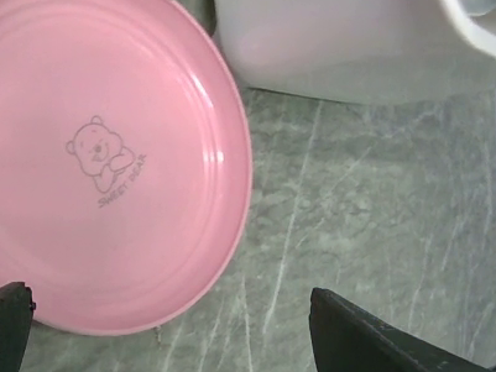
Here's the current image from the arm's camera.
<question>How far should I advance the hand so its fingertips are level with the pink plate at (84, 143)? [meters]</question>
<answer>0.137 meters</answer>
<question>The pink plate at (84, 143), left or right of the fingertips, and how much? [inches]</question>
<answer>2.2 inches to the left</answer>
